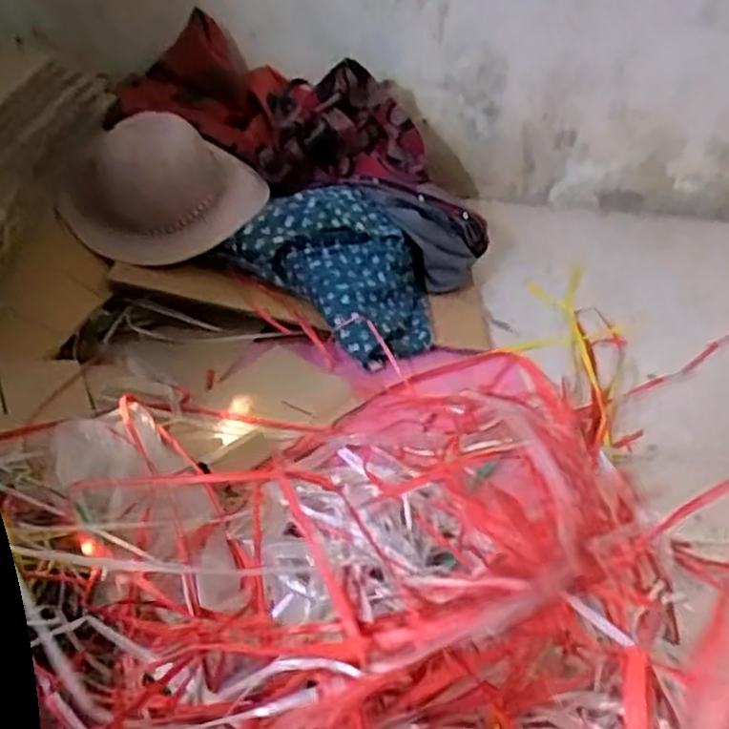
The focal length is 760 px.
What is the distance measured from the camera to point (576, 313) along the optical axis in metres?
1.223

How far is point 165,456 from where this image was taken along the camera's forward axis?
2.553ft

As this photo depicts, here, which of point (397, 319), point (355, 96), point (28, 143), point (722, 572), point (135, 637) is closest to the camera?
point (135, 637)

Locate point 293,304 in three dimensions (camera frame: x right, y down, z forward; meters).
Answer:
(-0.100, -0.084, 1.076)

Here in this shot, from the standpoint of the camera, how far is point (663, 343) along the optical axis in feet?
3.837

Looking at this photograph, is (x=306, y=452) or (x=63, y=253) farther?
(x=63, y=253)

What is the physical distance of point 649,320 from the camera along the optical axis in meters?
1.213

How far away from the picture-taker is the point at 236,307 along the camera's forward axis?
1.074 meters

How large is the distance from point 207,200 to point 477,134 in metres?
0.588

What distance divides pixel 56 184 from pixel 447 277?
58.6 centimetres

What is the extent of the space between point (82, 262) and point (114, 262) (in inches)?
1.67

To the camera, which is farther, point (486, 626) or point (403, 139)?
point (403, 139)

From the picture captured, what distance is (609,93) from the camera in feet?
4.771

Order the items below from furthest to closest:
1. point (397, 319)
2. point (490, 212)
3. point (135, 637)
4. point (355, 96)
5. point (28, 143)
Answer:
point (490, 212), point (355, 96), point (397, 319), point (28, 143), point (135, 637)

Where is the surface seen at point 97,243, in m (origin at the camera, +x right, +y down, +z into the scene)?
(-0.377, -0.171, 1.080)

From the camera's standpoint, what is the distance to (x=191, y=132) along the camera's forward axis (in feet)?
3.649

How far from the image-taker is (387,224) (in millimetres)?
1176

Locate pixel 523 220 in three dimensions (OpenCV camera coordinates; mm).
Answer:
(310, -280, 1489)

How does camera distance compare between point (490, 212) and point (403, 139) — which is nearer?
point (403, 139)

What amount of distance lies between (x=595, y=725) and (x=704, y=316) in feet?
2.587

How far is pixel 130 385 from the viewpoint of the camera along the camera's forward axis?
0.927 meters

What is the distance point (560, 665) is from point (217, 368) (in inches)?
22.63

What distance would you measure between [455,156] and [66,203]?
752 mm
